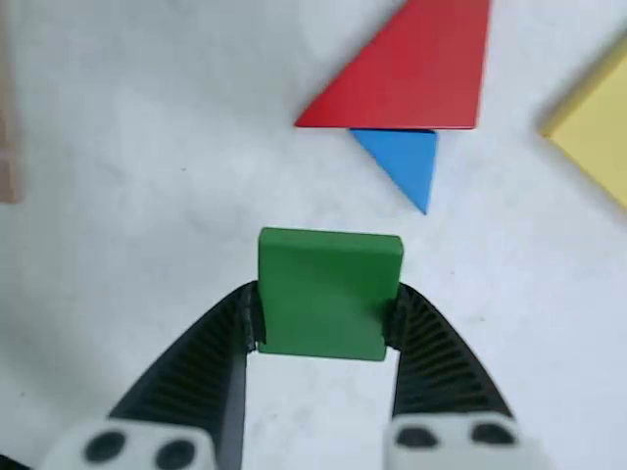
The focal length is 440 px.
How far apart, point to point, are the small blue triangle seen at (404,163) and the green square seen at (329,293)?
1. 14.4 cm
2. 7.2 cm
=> 2.
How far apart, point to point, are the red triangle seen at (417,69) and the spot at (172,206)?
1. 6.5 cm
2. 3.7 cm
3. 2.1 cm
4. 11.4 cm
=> 4.
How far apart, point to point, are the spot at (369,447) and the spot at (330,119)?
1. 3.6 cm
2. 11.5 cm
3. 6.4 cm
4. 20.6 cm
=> 4.
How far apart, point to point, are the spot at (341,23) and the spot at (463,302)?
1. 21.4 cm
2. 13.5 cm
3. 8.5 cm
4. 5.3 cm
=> 2.
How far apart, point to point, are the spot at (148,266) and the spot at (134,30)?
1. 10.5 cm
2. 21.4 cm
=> 1.
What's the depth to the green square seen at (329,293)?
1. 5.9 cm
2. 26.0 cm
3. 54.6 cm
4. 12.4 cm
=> 4.
